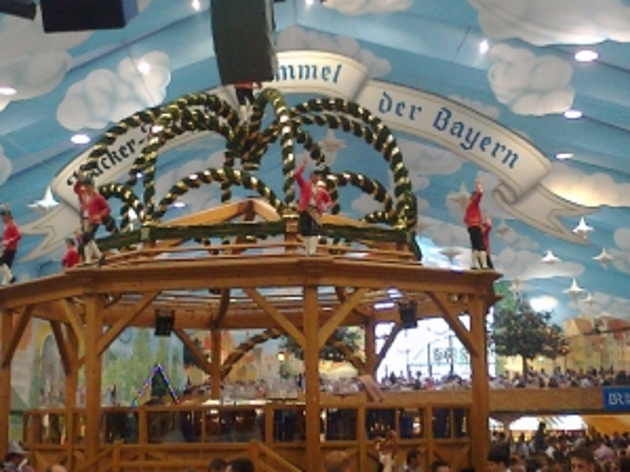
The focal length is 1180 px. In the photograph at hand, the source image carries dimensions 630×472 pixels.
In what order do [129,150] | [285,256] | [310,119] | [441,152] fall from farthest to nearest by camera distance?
[441,152], [129,150], [310,119], [285,256]

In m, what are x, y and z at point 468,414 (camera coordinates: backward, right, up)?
(-15.57, 2.01, -2.32)

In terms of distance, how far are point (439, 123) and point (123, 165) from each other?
5.34 metres

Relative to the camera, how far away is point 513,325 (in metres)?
42.9

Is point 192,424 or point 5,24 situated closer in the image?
point 192,424

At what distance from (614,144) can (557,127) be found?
119cm

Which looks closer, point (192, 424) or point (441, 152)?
point (192, 424)

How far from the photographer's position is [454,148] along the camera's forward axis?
19.1 m

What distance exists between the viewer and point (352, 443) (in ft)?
45.2

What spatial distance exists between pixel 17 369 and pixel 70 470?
16.1 metres

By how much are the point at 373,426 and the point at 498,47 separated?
28.4 ft

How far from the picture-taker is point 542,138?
24.2m

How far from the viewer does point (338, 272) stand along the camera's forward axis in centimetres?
1390

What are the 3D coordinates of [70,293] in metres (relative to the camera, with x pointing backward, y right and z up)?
(-14.67, -3.04, -0.72)

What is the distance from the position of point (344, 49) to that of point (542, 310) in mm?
21995

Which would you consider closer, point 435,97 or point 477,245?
point 477,245

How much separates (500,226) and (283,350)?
28.9 ft

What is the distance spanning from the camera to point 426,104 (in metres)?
19.3

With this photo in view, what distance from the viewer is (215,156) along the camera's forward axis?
95.8 feet

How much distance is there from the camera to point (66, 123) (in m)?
22.9

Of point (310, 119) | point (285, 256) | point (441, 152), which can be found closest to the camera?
point (285, 256)

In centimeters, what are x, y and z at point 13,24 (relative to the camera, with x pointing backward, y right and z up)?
(-1914, -495, 348)

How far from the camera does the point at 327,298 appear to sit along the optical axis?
74.7ft
